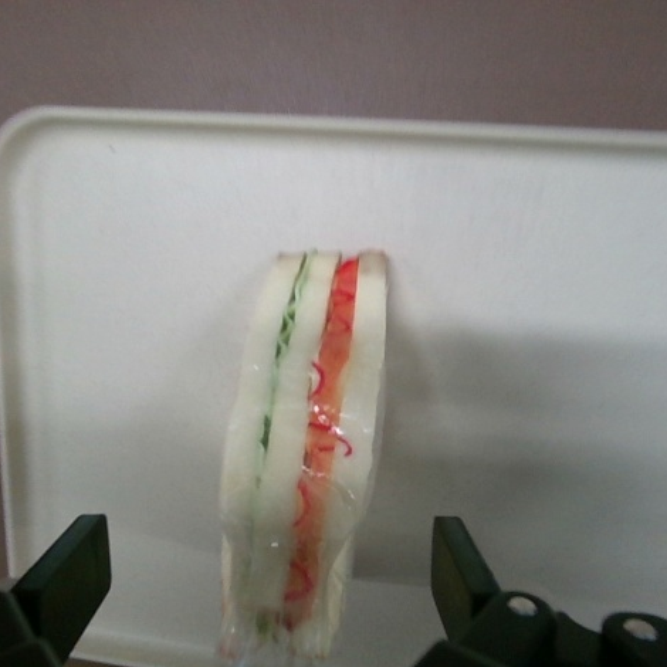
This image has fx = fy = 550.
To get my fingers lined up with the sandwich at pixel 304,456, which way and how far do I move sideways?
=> About 0.9 cm to the right.
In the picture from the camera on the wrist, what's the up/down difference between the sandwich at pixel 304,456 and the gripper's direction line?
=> 2.0 cm up relative to the gripper axis.
